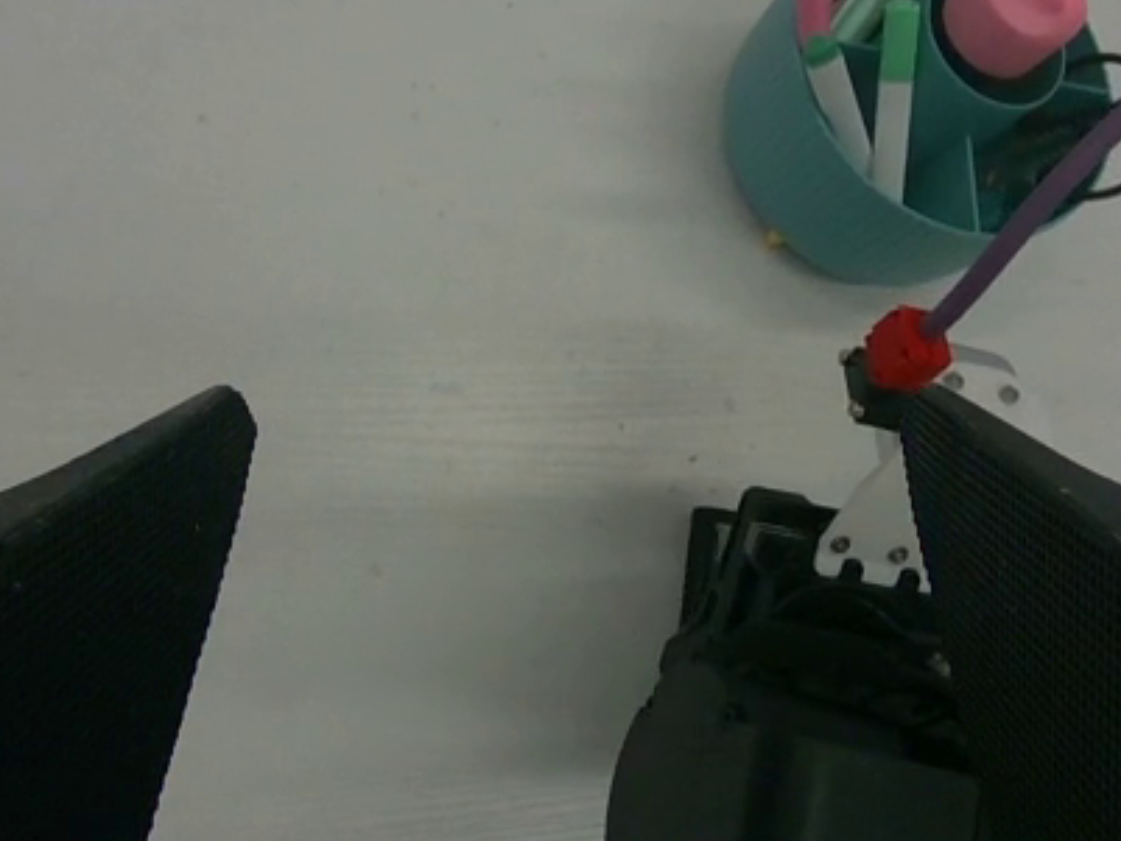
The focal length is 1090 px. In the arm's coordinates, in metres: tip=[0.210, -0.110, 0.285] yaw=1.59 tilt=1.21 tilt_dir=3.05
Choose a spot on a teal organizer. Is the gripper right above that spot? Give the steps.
Teal organizer: pixel (865, 236)
Where the gripper would land: (379, 600)
Error right in the picture ≈ 0.175 m
Error up in the picture ≈ 0.139 m
Picture right, in the arm's axes = (cos(yaw), sin(yaw)) = (cos(1.59), sin(1.59)) = (-0.019, 1.000)
Picture up, in the arm's axes = (-sin(yaw), cos(yaw)) = (-1.000, -0.019)
Move = error right · picture right + error up · picture up = 0.175 · (-0.019, 1.000) + 0.139 · (-1.000, -0.019) = (-0.142, 0.172) m
Target = tip + move = (0.210, -0.110) + (-0.142, 0.172) = (0.068, 0.062) m
Distance to move = √((-0.142)² + 0.172²) = 0.223 m
Lined up (within 0.02 m)? 0.223 ≥ 0.02, so no
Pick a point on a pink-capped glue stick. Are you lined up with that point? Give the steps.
Pink-capped glue stick: pixel (1013, 9)
Where the gripper would land: (379, 600)
Error right in the picture ≈ 0.190 m
Error up in the picture ≈ 0.191 m
Picture right, in the arm's axes = (cos(yaw), sin(yaw)) = (cos(1.59), sin(1.59)) = (-0.019, 1.000)
Picture up, in the arm's axes = (-sin(yaw), cos(yaw)) = (-1.000, -0.019)
Move = error right · picture right + error up · picture up = 0.190 · (-0.019, 1.000) + 0.191 · (-1.000, -0.019) = (-0.195, 0.186) m
Target = tip + move = (0.210, -0.110) + (-0.195, 0.186) = (0.015, 0.076) m
Distance to move = √((-0.195)² + 0.186²) = 0.269 m
Lined up (within 0.02 m)? 0.269 ≥ 0.02, so no
